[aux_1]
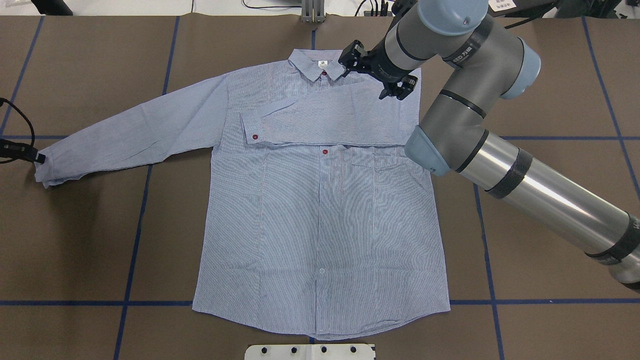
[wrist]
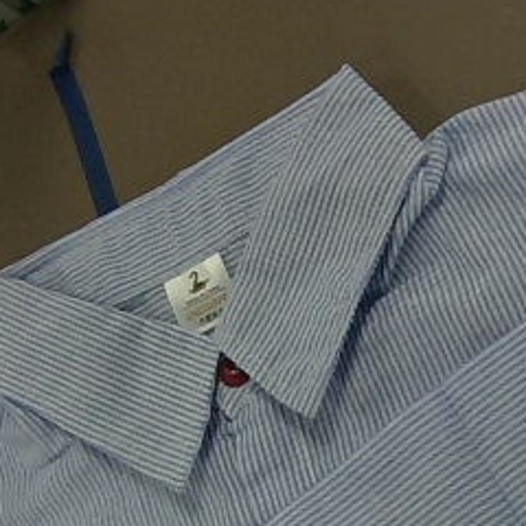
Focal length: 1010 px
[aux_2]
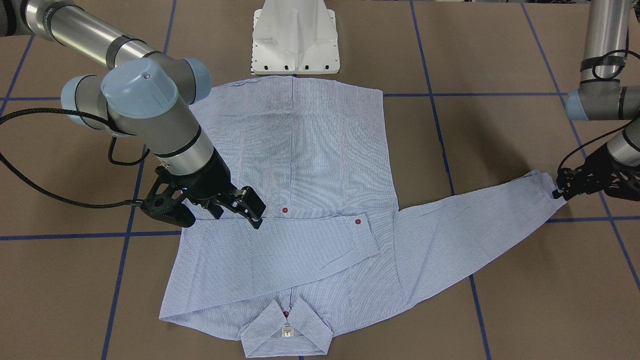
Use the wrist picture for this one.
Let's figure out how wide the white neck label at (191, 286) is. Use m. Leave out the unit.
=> 0.024
